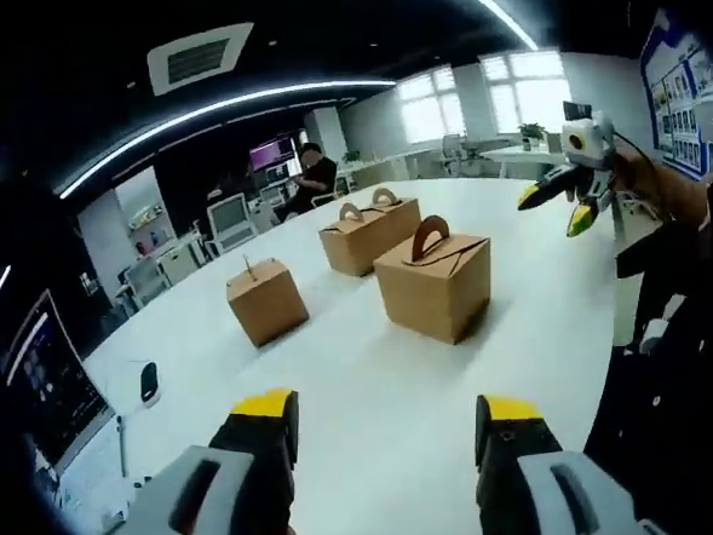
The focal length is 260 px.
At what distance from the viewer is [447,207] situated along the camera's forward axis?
26.41 inches

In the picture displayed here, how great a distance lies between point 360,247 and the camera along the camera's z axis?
0.42 meters

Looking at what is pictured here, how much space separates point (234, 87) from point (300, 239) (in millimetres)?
3456

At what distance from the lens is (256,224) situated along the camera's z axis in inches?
117.76

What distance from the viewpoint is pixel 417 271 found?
235 mm

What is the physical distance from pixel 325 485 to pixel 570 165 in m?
0.49

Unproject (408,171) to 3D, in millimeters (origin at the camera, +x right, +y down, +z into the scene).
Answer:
(992, -1906, 4728)

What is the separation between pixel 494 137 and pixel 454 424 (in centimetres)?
517.6

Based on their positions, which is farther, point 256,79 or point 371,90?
point 371,90

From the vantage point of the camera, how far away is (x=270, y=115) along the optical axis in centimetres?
482.3

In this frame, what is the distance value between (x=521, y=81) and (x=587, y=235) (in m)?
4.81

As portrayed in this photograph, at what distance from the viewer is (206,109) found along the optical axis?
2.75m

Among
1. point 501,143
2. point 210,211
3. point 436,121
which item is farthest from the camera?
point 436,121

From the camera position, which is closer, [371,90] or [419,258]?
[419,258]

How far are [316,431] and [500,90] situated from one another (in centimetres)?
531.3

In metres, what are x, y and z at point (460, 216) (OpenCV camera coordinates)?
(0.252, -0.128, 0.582)

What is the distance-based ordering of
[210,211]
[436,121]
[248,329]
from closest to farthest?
[248,329]
[210,211]
[436,121]

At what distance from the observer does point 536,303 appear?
25.0 cm

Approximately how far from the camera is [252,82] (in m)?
2.77

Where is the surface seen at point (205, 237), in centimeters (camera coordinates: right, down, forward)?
(-168.7, -34.2, 247.7)

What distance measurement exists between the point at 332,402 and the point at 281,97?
546.4cm

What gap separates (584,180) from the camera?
24.8cm
